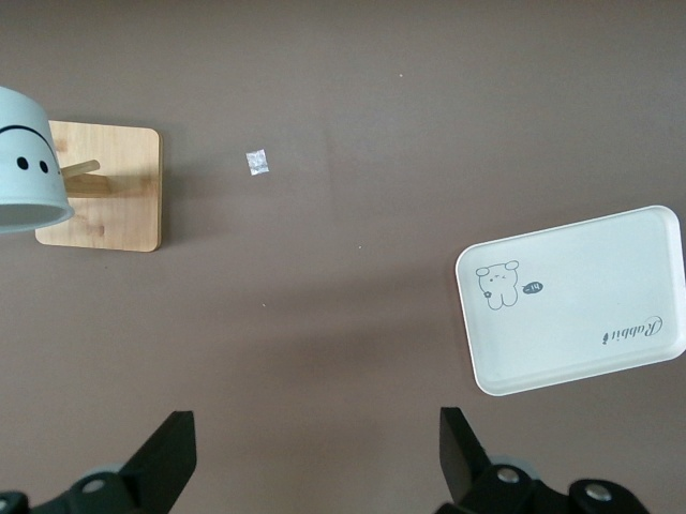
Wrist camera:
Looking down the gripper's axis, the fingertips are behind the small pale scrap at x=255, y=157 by 397 millimeters.
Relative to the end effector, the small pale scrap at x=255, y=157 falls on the left.
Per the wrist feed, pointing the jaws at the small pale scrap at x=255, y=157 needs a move up.
